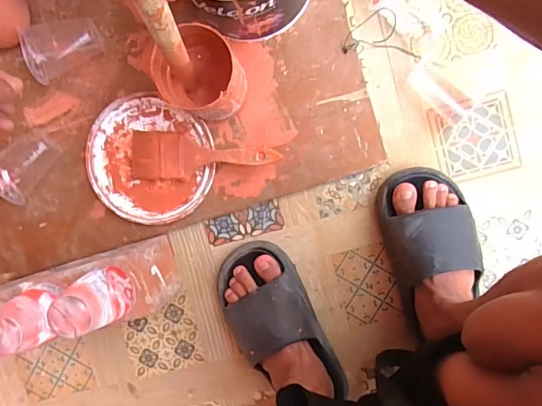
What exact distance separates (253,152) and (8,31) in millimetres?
340

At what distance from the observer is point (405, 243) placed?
534mm

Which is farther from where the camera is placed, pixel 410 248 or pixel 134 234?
pixel 134 234

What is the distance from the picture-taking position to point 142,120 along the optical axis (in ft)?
1.990

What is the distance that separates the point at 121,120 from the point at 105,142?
1.50 inches

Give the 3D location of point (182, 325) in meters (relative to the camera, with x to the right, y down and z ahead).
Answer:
(-0.129, 0.180, 0.643)

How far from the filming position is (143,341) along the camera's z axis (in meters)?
0.649

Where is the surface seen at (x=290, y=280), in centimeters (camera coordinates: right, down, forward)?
(2.6, 10.3, 57.6)

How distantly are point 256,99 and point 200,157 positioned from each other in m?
0.110

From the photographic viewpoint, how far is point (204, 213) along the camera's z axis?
615 millimetres

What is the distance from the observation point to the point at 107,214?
62.1 centimetres

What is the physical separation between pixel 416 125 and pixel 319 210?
17.4 cm

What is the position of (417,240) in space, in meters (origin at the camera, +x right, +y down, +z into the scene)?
(0.178, 0.046, 0.525)

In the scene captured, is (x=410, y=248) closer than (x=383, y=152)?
Yes

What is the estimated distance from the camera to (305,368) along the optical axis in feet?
1.740

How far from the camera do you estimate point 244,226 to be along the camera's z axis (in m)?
0.623

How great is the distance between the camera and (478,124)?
0.584 meters

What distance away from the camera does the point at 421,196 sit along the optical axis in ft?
1.809

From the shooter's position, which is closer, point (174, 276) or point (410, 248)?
point (410, 248)

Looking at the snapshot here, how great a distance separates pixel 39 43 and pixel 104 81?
0.319ft

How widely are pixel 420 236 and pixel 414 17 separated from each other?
0.289 meters
